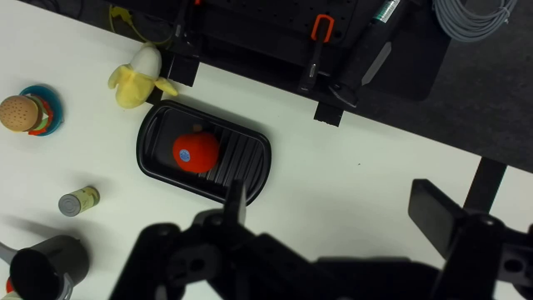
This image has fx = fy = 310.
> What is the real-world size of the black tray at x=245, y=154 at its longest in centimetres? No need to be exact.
26 cm
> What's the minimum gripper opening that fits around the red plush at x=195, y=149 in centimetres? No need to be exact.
8 cm
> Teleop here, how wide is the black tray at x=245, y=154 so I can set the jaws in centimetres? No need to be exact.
15 cm
